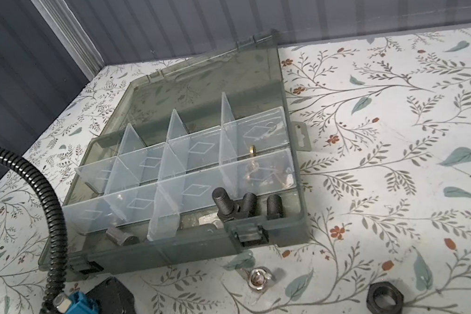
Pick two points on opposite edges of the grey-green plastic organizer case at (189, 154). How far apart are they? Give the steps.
Actual span ~ 30.5 cm
Edges: (76, 174), (305, 134)
Apparent span = sqrt((305 - 76)**2 + (174 - 134)**2) = 232 px
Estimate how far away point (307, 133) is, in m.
0.389
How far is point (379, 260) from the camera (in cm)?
26.5
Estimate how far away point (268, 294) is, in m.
0.283
